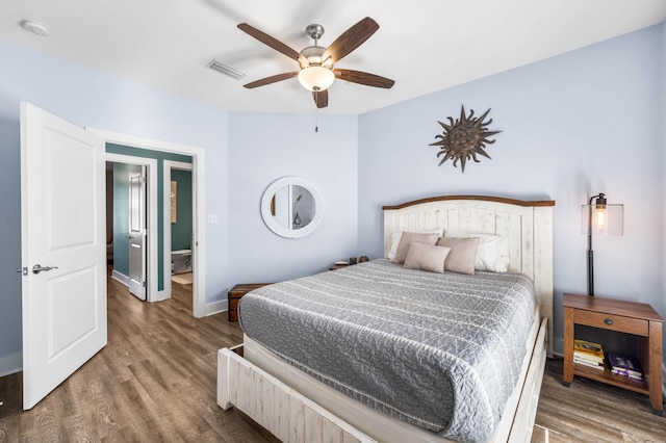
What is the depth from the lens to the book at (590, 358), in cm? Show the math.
Edge pixels: (573, 356), (603, 362)
Real size across the view ≈ 22.6 cm
Apparent size = √((603 − 573)² + (362 − 356)²) = 31 px
Focal length ≈ 300 px
Distance = focal length × real size ÷ apparent size = 300 × 22.6 ÷ 31 = 218.7 cm
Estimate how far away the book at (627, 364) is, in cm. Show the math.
Edge pixels: (607, 353), (643, 378)
Real size across the view ≈ 31.5 cm
Apparent size = √((643 − 607)² + (378 − 353)²) = 44 px
Distance = focal length × real size ÷ apparent size = 300 × 31.5 ÷ 44 = 214.8 cm
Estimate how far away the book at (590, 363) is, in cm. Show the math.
Edge pixels: (573, 361), (605, 366)
Real size across the view ≈ 23.5 cm
Apparent size = √((605 − 573)² + (366 − 361)²) = 32 px
Distance = focal length × real size ÷ apparent size = 300 × 23.5 ÷ 32 = 220.3 cm
